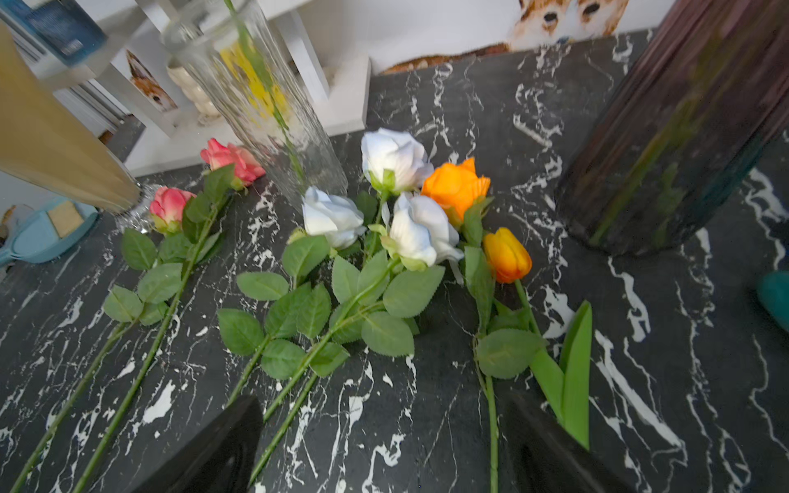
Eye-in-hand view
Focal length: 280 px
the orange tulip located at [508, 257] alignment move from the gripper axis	Right by 10.3 cm; down by 2.1 cm
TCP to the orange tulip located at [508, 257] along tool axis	14.2 cm
